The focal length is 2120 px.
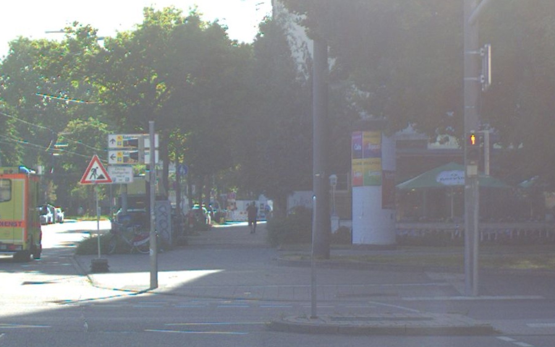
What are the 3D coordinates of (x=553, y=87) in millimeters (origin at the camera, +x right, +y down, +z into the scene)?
(5814, -1797, 44682)

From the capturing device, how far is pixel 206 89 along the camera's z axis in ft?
250

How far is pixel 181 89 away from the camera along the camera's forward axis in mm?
79418

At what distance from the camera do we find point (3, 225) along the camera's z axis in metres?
61.2

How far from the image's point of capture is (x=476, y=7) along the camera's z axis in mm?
45512

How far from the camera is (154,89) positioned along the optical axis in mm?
76604

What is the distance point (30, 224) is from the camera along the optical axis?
6122 cm

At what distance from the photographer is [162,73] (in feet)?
257

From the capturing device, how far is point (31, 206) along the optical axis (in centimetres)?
6120

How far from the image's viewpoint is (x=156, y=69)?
77783 millimetres
